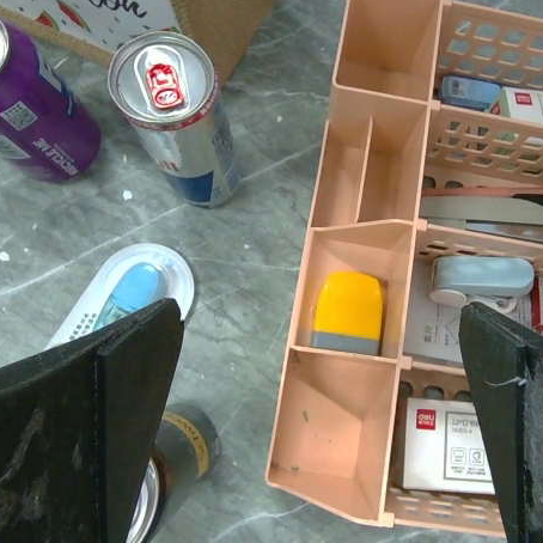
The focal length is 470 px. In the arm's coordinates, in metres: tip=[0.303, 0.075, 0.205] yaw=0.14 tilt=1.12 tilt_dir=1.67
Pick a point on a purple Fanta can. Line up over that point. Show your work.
Purple Fanta can: at (6, 97)
Going straight down, the gripper lands at: (310, 334)
Gap right in the image ~ -0.169 m
Gap up in the image ~ 0.121 m
Image right, in the arm's axes = (cos(yaw), sin(yaw)) = (cos(0.14), sin(0.14)) = (0.990, 0.140)
Image up, in the arm's axes = (-sin(yaw), cos(yaw)) = (-0.140, 0.990)
Move = gap right * image right + gap up * image up = -0.169 * (0.990, 0.140) + 0.121 * (-0.140, 0.990) = (-0.184, 0.096) m
New position = tip + move = (0.303, 0.075) + (-0.184, 0.096) = (0.119, 0.171) m
Length of the move = sqrt((-0.184)**2 + 0.096**2) = 0.208 m
Already lined up (within 0.02 m)? 0.208 >= 0.02, so no
